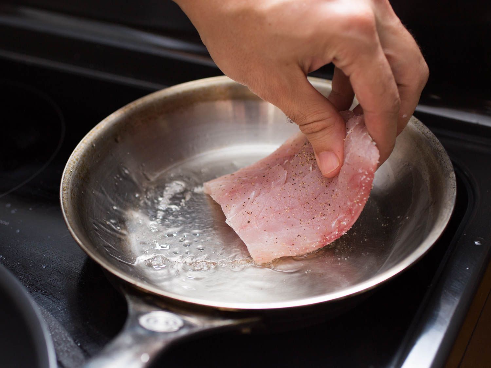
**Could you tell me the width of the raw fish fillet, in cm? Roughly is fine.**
Approximately 8 cm

